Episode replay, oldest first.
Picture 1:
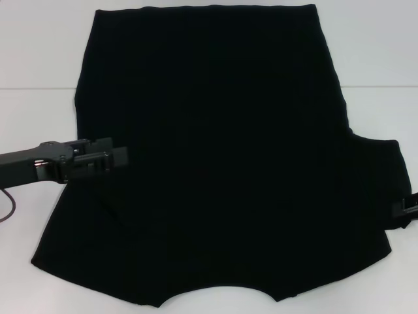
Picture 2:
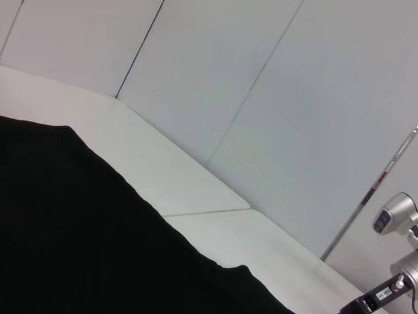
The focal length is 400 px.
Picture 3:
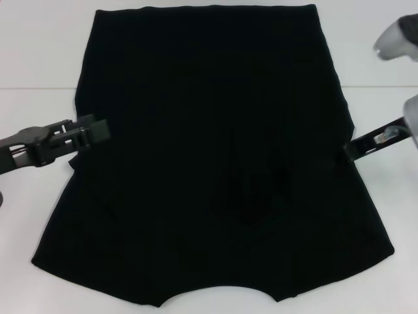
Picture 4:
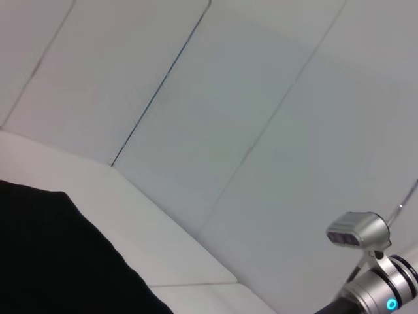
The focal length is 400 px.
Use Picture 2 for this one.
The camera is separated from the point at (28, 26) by 925 mm.
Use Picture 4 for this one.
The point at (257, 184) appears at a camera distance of 1048 mm.
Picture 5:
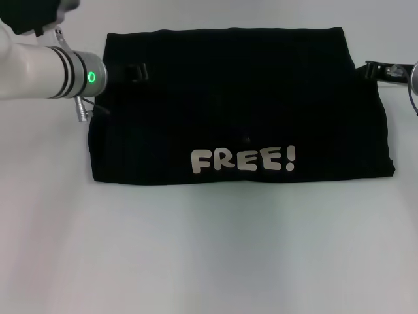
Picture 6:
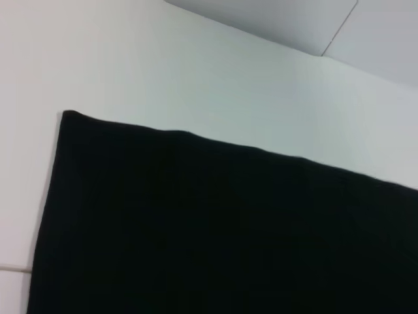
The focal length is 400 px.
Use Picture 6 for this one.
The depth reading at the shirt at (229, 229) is 367 mm.
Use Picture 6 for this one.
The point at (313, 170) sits 495 mm from the camera.
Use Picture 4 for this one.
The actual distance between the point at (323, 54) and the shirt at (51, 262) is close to 799 mm.
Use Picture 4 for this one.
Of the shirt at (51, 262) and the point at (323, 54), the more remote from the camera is the point at (323, 54).
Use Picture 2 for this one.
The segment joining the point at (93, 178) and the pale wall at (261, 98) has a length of 522 mm.
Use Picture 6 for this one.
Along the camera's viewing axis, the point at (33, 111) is 382 mm out.
